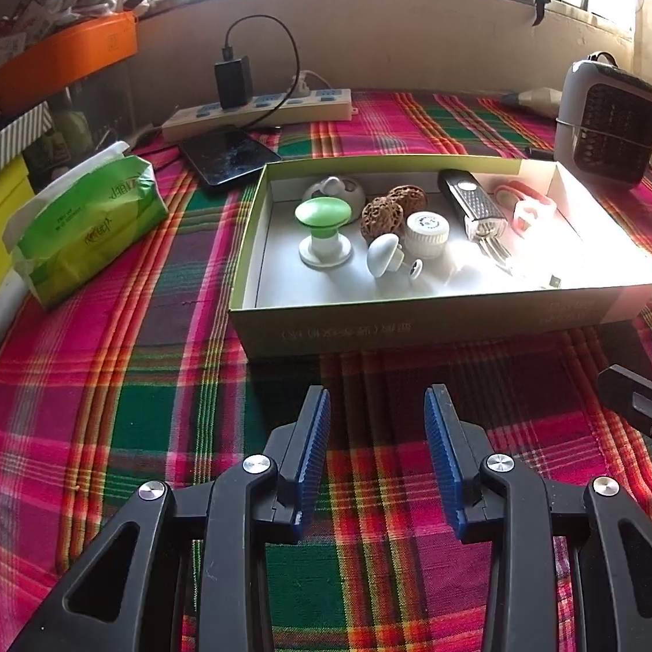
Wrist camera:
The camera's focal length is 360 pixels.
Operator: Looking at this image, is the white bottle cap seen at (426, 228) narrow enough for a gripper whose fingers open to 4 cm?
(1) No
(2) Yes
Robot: 2
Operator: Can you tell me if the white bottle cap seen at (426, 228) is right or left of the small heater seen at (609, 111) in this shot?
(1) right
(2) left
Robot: 2
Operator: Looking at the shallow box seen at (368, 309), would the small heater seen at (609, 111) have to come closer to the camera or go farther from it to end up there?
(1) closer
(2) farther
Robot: 1
